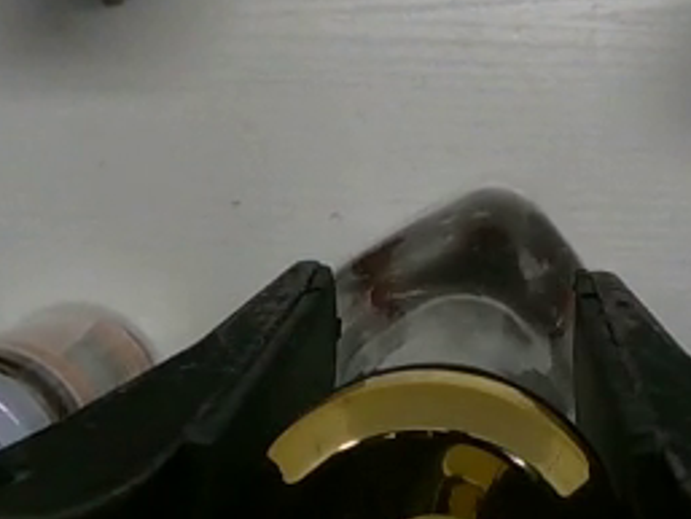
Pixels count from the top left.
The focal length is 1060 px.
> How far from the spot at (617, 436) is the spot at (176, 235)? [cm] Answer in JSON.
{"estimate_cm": 28.8}
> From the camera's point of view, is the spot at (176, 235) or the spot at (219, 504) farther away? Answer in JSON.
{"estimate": "spot at (176, 235)"}
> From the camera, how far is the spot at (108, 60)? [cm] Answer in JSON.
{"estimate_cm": 36.5}
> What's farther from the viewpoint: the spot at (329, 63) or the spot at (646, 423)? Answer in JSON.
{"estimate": "spot at (329, 63)"}
